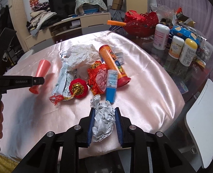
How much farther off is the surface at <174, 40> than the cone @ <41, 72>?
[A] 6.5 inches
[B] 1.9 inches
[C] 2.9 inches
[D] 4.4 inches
B
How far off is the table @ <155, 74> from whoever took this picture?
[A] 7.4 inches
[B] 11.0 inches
A
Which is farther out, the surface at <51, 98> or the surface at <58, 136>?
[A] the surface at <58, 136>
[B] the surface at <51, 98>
B
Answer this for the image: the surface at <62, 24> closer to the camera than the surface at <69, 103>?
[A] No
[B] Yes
A
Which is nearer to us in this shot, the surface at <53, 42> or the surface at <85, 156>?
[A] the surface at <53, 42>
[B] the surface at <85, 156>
B
